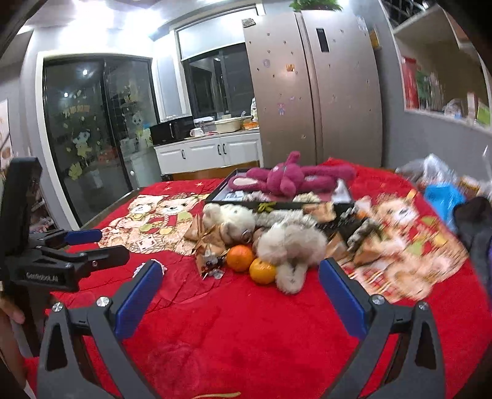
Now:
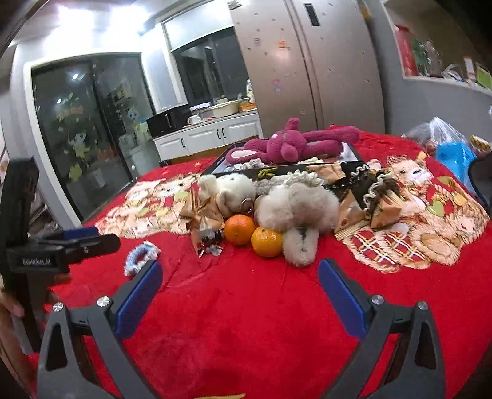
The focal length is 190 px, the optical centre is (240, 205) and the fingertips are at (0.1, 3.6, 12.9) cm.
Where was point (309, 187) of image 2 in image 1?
[302, 228]
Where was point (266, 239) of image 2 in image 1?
[262, 270]
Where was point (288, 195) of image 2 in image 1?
[284, 235]
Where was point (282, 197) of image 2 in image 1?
[278, 236]
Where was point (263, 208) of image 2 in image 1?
[262, 244]
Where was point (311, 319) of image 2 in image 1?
[301, 337]
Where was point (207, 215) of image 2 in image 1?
[211, 242]
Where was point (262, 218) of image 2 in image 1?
[260, 251]
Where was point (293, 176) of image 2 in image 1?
[290, 218]
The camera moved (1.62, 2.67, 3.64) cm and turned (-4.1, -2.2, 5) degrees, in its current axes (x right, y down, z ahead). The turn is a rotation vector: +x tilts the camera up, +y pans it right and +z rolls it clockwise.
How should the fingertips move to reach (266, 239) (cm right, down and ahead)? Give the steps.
In image 1: (262, 270)
Lens distortion: too large to triangulate
Depth ≈ 20.0 cm
Right of the camera ≈ 2.7 cm
Down from the camera ≈ 3.8 cm
Offset = (right, down, depth) - fingertips = (2.7, 3.8, 20.0) - (0.1, 3.6, 12.9) = (2.6, 0.2, 7.1) cm
Between the fingers? no
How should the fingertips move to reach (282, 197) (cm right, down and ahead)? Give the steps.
In image 1: (278, 236)
Lens distortion: small
With the camera's turn undone = (278, 236) rotated by (4.1, 2.2, -5) degrees = (287, 219)
Shift in y = 219 - 197 = 22 px
Pixels from centre = 219 - 205 = 14 px
Depth = (focal length · move down - pixels from centre · move ahead) / shift = (190 · 2.67 - 14 · 3.64) / 22 = (507.3 - 50.96) / 22 = 456.34 / 22 = 20.7 cm
Right of the camera = (x - centre x) · depth / focal length = (282 - 240) · 20.7 / 190 = 4.6 cm
Down from the camera = (y - centre y) · depth / focal length = (197 - 205) · 20.7 / 190 = -0.9 cm
Offset = (right, down, depth) - fingertips = (4.6, -0.9, 20.7) - (0.1, 3.6, 12.9) = (4.5, -4.5, 7.8) cm
Between the fingers? no
